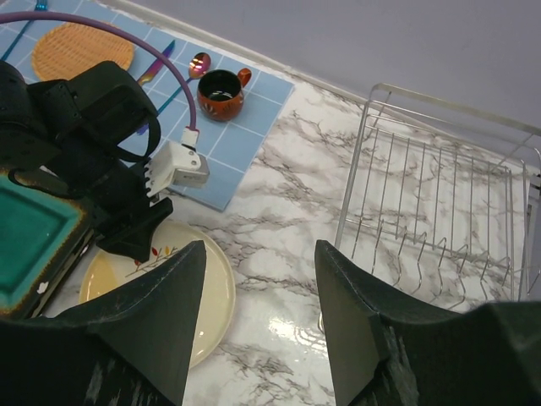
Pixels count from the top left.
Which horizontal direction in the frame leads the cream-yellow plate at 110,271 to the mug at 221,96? right
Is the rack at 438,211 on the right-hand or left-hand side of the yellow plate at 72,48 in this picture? right
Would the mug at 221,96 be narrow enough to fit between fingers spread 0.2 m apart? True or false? True
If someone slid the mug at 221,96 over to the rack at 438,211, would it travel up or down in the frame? down
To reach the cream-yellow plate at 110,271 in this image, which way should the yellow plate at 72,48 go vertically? down
